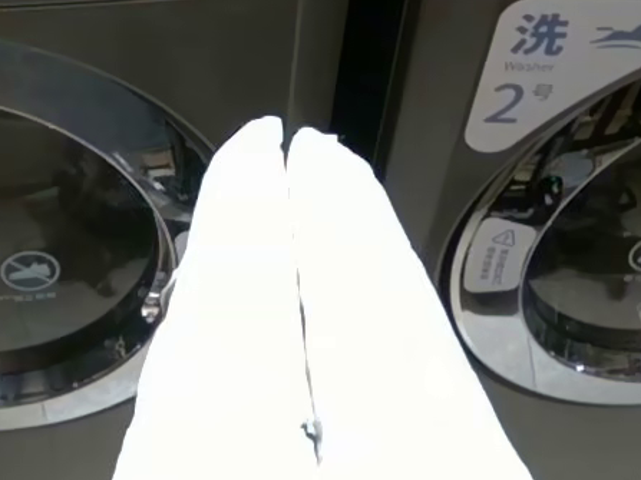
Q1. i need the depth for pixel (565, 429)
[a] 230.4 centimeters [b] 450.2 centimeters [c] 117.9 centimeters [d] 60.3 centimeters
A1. c

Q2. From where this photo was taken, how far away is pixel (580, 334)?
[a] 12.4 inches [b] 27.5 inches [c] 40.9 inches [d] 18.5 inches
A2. c

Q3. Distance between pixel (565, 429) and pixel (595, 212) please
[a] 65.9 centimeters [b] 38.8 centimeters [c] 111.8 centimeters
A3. b

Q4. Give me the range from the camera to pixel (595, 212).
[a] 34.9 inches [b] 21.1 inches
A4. a

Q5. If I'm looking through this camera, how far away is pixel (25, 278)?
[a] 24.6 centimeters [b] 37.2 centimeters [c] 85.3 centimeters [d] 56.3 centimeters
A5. c

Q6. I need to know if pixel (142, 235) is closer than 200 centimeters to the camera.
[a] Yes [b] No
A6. a

